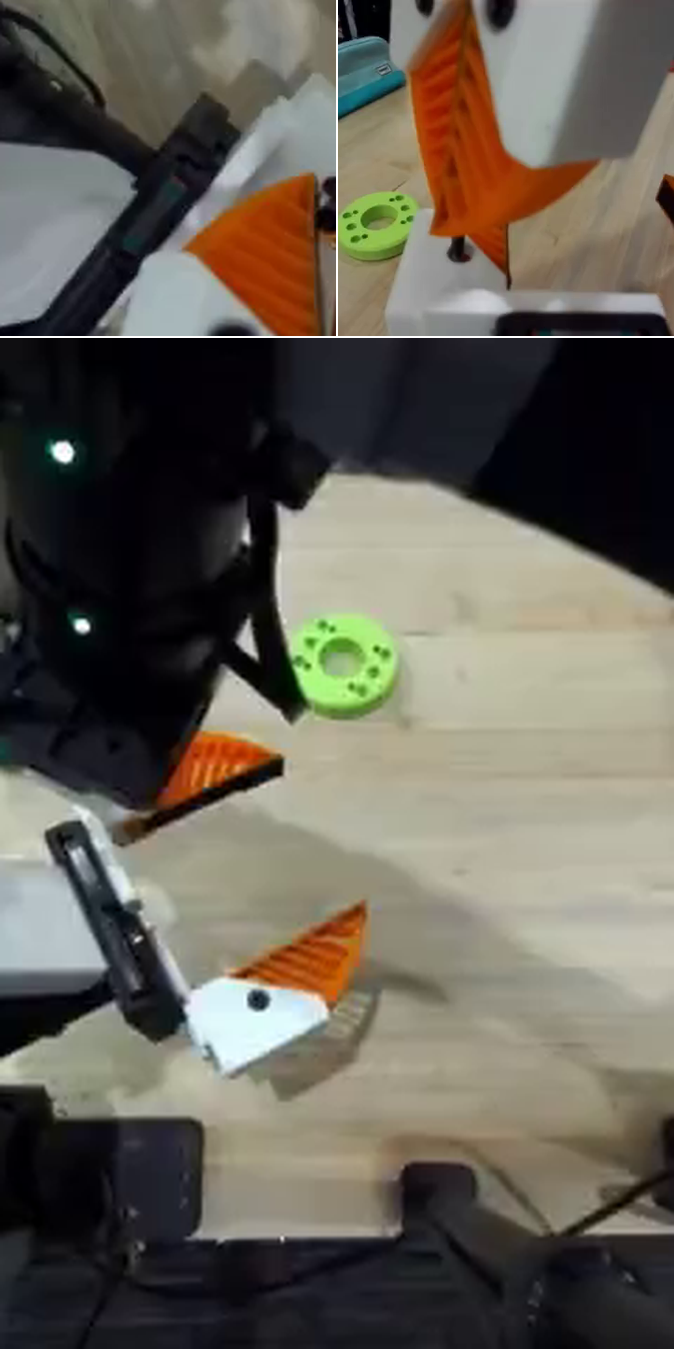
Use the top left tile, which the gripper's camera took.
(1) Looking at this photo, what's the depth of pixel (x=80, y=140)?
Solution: 23 centimetres
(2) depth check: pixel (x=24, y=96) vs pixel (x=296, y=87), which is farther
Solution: pixel (x=296, y=87)
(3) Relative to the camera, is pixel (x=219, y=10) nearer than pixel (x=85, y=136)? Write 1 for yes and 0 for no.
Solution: 0
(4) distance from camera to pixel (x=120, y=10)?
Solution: 40 centimetres
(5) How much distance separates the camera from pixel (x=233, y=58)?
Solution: 39 centimetres
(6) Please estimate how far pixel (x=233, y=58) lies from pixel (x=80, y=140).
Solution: 19 centimetres
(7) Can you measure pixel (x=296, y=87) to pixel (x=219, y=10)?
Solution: 6 centimetres
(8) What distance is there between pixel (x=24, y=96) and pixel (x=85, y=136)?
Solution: 2 centimetres
